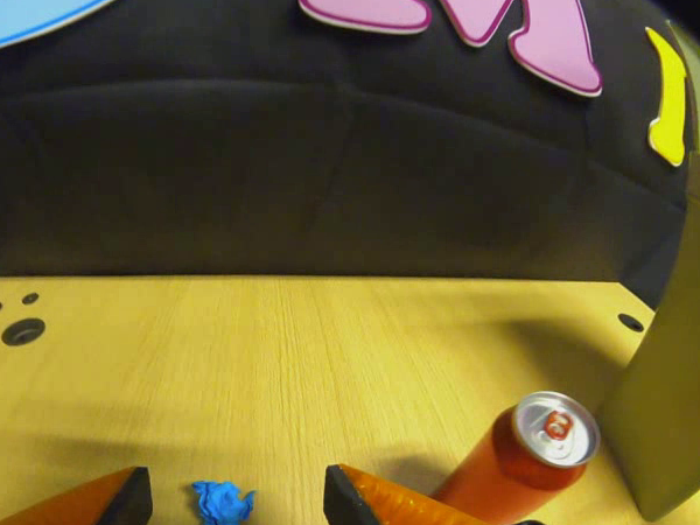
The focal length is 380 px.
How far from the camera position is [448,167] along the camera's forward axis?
0.375m

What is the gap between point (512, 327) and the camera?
0.434m

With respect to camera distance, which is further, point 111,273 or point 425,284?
point 425,284

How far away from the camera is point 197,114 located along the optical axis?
11.27 inches

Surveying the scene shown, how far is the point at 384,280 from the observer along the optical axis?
0.487m

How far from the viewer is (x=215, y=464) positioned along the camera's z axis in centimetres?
20.1

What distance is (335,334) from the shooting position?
0.366 meters

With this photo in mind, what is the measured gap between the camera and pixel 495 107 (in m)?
0.334

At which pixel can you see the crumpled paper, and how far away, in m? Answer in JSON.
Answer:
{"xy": [223, 505], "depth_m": 0.169}

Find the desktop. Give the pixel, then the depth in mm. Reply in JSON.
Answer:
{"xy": [243, 368], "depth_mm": 297}

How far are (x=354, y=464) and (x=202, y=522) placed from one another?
111mm

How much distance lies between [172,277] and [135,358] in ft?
0.533

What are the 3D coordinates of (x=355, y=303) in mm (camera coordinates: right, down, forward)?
(7, 53, 424)

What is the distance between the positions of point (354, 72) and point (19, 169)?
0.339 metres

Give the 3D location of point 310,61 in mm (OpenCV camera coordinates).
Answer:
(-18, -197, 280)

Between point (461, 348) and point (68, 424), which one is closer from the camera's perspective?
point (68, 424)

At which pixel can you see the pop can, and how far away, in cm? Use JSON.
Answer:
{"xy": [517, 461], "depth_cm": 13.9}

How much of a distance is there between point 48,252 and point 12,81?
0.242 metres

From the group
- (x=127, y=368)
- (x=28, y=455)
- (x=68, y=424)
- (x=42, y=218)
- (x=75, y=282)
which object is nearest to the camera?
(x=28, y=455)

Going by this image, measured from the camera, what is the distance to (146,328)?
0.319 m
